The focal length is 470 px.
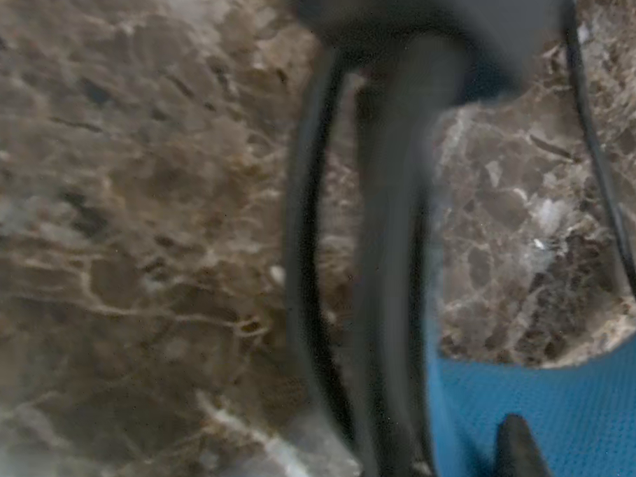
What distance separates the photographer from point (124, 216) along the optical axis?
0.322 feet

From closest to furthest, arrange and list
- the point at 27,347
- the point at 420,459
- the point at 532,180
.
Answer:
1. the point at 420,459
2. the point at 27,347
3. the point at 532,180

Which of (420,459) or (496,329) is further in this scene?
(496,329)

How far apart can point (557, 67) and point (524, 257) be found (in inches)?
2.11

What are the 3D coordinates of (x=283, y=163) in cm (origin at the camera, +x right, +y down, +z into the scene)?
(-0.6, -1.5, 10.3)

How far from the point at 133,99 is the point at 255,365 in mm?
54

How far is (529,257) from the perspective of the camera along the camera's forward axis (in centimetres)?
12.7

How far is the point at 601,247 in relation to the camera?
0.14 meters

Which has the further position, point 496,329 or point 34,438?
point 496,329

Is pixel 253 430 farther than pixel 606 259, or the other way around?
pixel 606 259

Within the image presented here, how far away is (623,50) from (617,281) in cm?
7.2

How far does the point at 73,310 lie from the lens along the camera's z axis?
0.324 feet

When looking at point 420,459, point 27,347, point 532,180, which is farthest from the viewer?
point 532,180

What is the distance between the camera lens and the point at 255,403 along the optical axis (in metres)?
0.11

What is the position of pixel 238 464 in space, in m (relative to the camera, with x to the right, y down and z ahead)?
(-0.014, 0.043, 0.111)

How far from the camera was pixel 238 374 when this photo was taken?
0.11m

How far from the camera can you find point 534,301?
129 mm

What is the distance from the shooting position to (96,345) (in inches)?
3.96

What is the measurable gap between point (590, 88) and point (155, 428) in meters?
0.14

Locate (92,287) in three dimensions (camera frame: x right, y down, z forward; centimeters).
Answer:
(-3.8, 0.7, 9.9)

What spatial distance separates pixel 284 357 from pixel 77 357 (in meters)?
0.04

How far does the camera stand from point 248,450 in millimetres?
111
